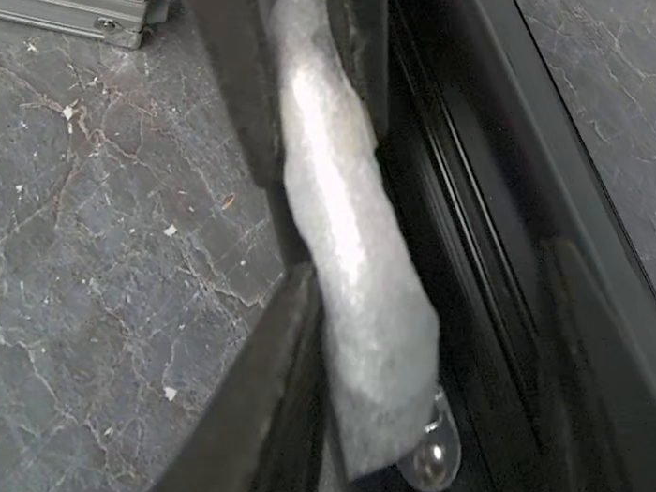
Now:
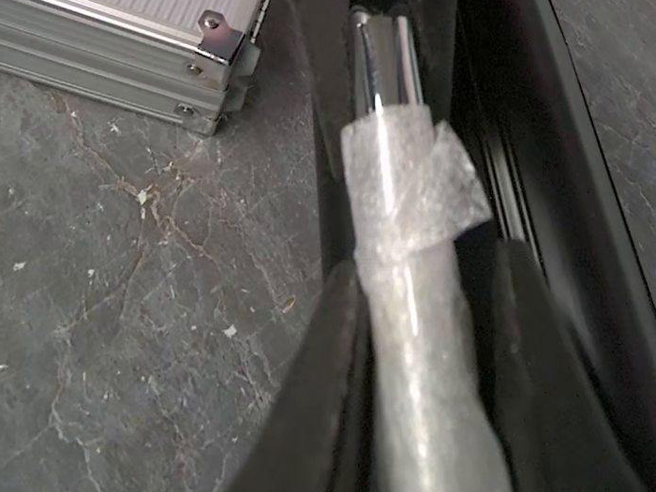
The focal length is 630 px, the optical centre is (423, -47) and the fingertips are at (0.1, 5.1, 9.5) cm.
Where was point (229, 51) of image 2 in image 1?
out of view
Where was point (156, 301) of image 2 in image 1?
[91, 209]
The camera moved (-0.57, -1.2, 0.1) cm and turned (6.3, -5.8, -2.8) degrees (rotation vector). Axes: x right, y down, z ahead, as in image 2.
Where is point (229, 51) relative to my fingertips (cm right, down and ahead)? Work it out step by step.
Match in image 1: out of view, so can't triangulate
Depth by eye ≈ 25.9 cm
Right of the camera ≈ -8.0 cm
Down from the camera ≈ 3.7 cm
From the fingertips = (right, down, depth) − fingertips = (-8.0, 3.7, 25.9) − (0.1, 5.1, 9.5) = (-8.1, -1.4, 16.4) cm
Would closing now pinch that exact spot? no
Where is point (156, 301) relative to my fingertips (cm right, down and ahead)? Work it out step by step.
Match in image 1: (91, 209)
Lens distortion: small, but non-square pixels can throw off triangulation
Depth by eye ≈ 25.1 cm
Right of the camera ≈ -10.7 cm
Down from the camera ≈ 13.0 cm
From the fingertips = (right, down, depth) − fingertips = (-10.7, 13.0, 25.1) − (0.1, 5.1, 9.5) = (-10.8, 7.9, 15.6) cm
Would closing now pinch that exact spot? no
